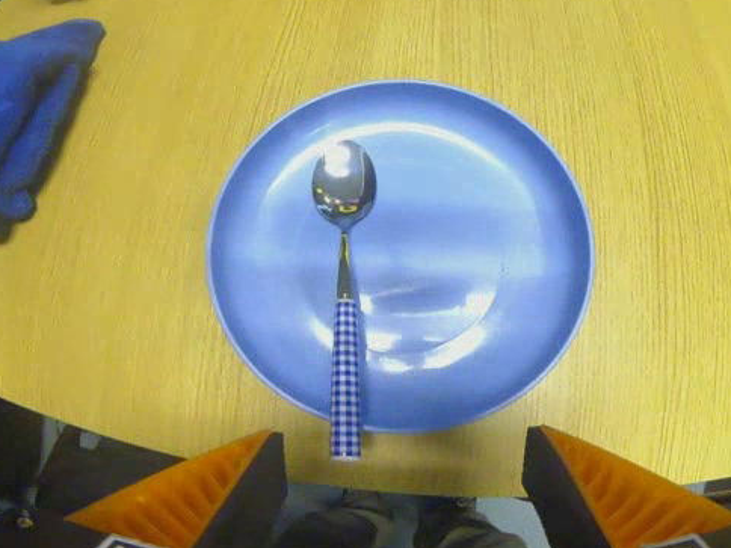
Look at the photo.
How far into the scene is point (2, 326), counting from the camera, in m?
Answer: The depth is 0.302m.
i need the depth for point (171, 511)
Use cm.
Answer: About 9.7cm.
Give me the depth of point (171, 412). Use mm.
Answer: 274mm, roughly.
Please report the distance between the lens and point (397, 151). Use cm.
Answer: The camera is 28.5cm from point (397, 151).
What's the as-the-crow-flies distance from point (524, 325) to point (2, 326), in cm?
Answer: Best guess: 36.6cm.
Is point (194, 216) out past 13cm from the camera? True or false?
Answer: true
